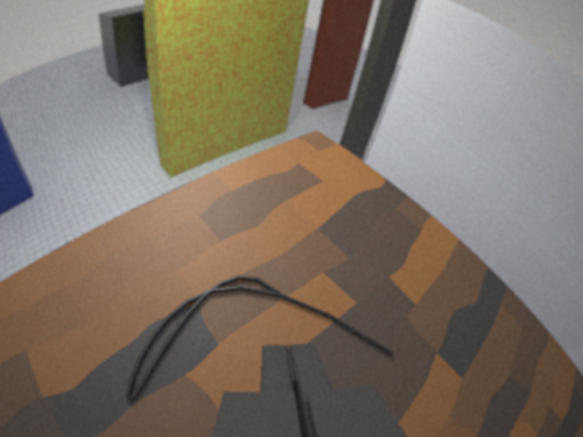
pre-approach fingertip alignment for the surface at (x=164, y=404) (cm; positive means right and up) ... (-7.7, -5.0)
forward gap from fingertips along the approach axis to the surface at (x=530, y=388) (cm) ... 4.4
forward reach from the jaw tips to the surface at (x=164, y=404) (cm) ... 2.7
